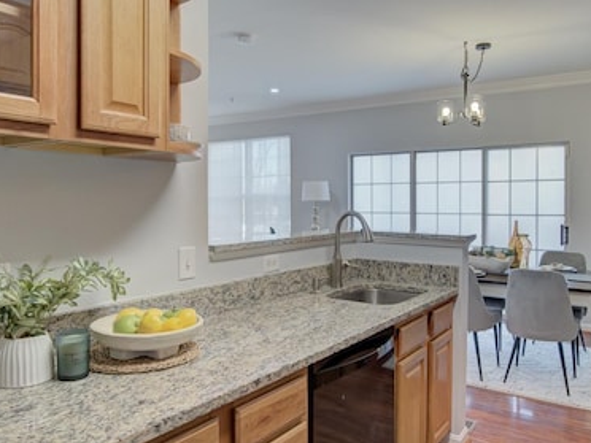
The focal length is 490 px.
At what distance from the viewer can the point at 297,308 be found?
2.18m

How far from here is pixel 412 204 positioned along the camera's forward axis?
6.06 metres

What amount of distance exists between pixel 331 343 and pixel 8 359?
36.4 inches

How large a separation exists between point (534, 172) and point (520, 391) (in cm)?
264

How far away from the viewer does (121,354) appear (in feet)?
4.90

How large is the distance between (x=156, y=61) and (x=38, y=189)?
550 millimetres

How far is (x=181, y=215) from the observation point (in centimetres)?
197

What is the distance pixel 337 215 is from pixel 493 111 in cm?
249

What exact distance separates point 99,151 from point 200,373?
790 mm

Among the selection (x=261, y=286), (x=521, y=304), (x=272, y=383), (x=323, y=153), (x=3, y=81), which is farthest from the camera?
(x=323, y=153)

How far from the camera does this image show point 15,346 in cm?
130

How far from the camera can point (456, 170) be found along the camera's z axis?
18.7 ft

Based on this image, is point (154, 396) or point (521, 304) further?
point (521, 304)

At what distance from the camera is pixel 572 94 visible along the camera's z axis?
15.9 ft

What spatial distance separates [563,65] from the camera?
4.53 metres

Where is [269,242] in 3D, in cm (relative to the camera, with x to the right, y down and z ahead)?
(-12, 10, 237)

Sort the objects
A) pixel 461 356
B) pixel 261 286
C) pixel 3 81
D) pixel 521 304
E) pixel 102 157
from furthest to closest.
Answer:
pixel 521 304 > pixel 461 356 > pixel 261 286 > pixel 102 157 > pixel 3 81

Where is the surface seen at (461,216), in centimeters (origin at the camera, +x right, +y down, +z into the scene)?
(198, -6, 568)

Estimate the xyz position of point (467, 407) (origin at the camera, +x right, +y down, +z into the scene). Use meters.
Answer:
(1.16, 1.23, 3.24)

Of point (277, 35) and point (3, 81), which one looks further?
point (277, 35)

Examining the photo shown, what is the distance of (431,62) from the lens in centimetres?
453

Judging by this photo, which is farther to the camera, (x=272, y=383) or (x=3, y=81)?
(x=272, y=383)

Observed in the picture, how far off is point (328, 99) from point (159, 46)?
5177mm
